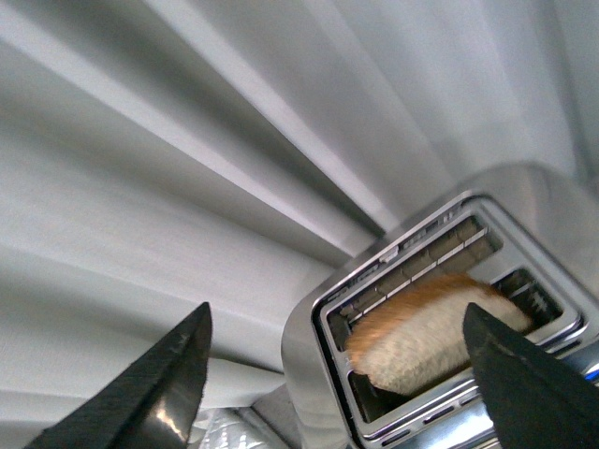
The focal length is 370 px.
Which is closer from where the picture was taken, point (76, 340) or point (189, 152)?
point (189, 152)

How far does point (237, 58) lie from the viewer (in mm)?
231

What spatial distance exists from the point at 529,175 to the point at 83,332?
416mm

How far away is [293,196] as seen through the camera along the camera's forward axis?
0.314m

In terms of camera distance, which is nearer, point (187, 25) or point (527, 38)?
point (187, 25)

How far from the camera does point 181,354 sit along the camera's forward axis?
77 millimetres

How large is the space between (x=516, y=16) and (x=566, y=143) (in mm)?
174

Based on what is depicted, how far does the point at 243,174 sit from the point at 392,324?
0.153m

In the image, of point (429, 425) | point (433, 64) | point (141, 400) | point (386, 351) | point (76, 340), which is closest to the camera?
point (141, 400)

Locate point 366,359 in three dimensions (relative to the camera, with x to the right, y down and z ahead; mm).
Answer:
(45, 88, 251)

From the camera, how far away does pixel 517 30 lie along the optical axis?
10.41 inches

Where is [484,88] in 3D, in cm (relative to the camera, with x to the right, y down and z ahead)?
(15.0, -11.5, 30.1)

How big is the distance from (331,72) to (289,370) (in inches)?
9.27

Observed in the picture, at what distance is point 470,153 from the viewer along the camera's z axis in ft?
1.197

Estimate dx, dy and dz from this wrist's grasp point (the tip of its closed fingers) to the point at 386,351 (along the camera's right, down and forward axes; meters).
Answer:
(0.049, 0.058, 0.144)

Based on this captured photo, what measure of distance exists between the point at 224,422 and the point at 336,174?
0.395 meters

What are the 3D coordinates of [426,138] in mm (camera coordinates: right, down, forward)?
(121, -87, 358)

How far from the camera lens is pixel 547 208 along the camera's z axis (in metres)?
0.230

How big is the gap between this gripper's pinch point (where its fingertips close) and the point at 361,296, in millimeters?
200

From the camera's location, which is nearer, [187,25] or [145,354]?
[145,354]

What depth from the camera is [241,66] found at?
9.24 inches

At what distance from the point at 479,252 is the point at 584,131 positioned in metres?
0.253

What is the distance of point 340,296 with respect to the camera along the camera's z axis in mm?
300

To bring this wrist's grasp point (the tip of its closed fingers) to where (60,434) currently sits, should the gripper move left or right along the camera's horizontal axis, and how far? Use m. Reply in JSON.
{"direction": "left", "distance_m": 0.045}

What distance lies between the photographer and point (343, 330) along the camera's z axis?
0.289 m

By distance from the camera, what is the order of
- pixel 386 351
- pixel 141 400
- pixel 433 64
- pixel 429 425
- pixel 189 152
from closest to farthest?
pixel 141 400 < pixel 429 425 < pixel 386 351 < pixel 189 152 < pixel 433 64

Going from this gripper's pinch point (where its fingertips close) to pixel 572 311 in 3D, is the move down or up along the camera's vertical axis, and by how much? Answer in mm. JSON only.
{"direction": "down", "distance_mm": 21}
